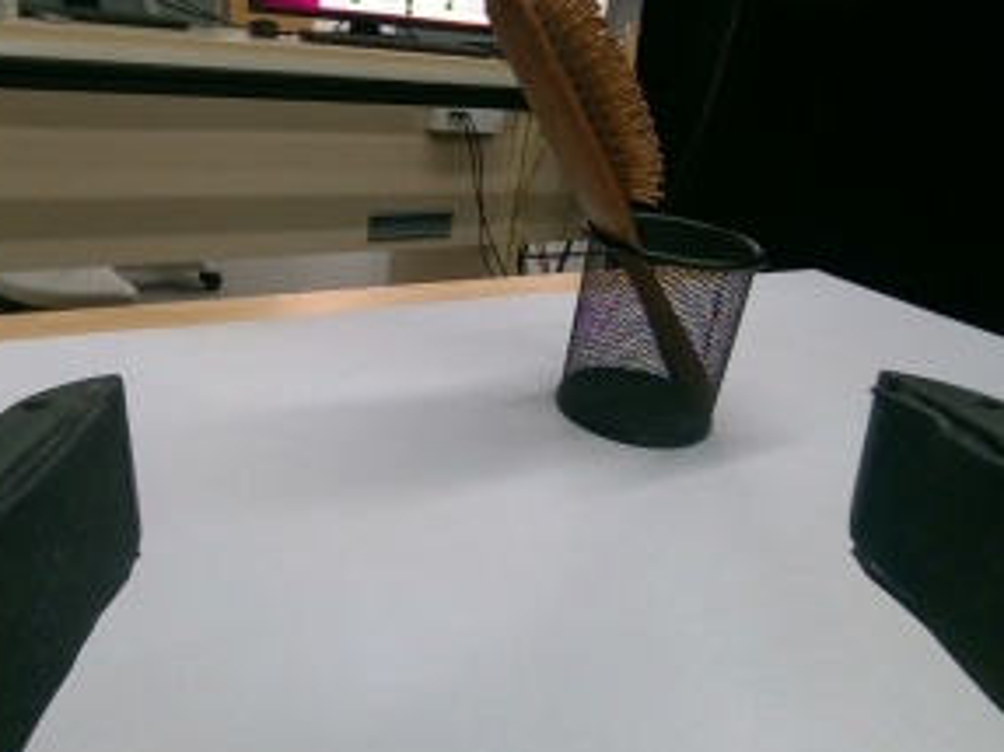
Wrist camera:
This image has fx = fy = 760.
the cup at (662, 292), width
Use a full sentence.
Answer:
Side to side, the width of the cup at (662, 292) is about 0.074 m.
